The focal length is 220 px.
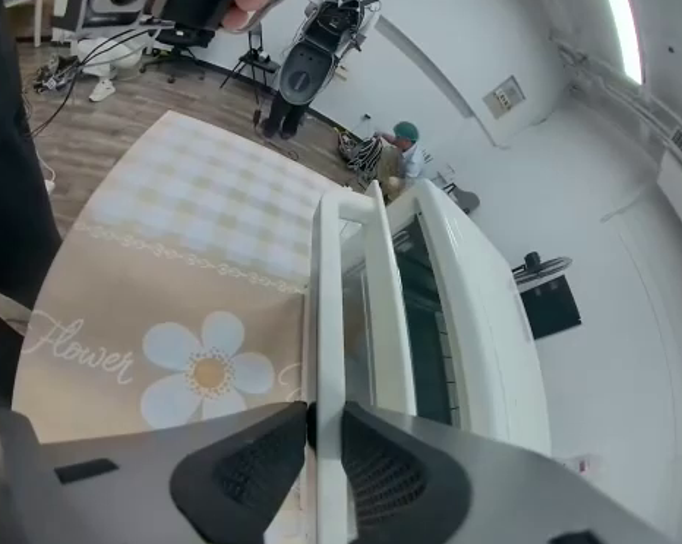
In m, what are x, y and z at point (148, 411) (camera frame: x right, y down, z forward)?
(-0.224, 0.157, 0.173)

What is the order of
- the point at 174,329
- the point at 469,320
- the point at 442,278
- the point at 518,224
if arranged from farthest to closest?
the point at 518,224
the point at 174,329
the point at 442,278
the point at 469,320

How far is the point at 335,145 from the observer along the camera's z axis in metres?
2.60

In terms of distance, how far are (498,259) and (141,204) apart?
1.791ft

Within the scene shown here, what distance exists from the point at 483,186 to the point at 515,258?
3.986 ft

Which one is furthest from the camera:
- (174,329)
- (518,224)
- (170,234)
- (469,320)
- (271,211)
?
(518,224)

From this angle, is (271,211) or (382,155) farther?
(382,155)

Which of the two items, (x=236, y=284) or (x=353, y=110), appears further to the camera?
(x=353, y=110)

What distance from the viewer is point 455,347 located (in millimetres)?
140

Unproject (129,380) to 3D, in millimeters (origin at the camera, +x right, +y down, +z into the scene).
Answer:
(-247, 121, 175)

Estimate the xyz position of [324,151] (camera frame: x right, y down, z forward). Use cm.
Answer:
(-17.7, -136.4, 236.1)

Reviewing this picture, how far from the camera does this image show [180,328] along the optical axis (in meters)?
0.24

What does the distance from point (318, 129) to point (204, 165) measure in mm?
2658

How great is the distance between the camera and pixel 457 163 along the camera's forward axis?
3214mm

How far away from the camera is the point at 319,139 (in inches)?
95.28

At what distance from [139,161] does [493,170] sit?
3.92 metres

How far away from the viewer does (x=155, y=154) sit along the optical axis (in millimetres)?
322

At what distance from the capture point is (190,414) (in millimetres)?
202

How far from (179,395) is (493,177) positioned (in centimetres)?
392.6

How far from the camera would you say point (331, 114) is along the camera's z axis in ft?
8.67

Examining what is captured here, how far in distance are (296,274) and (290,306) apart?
6.7 centimetres

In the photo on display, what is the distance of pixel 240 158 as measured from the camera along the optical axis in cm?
44.8

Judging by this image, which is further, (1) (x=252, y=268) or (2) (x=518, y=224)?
(2) (x=518, y=224)
